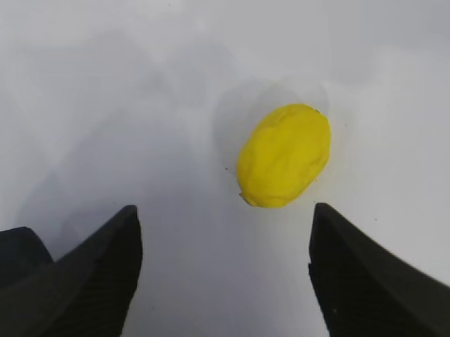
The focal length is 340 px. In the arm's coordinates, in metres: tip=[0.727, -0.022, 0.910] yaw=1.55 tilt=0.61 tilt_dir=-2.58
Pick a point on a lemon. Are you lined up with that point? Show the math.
Lemon: at (285, 155)
Going straight down, the gripper lands at: (272, 208)
Gap right in the picture ≈ 0.008 m
Gap up in the picture ≈ 0.030 m
Picture right, in the arm's axes = (cos(yaw), sin(yaw)) = (cos(1.55), sin(1.55)) = (0.021, 1.000)
Picture up, in the arm's axes = (-sin(yaw), cos(yaw)) = (-1.000, 0.021)
Move = gap right * picture right + gap up * picture up = 0.008 * (0.021, 1.000) + 0.030 * (-1.000, 0.021) = (-0.030, 0.009) m
New position = tip + move = (0.727, -0.022) + (-0.030, 0.009) = (0.697, -0.013) m
Length of the move = sqrt((-0.030)^2 + 0.009^2) = 0.031 m
Lined up (within 0.02 m)? 0.031 >= 0.02, so no
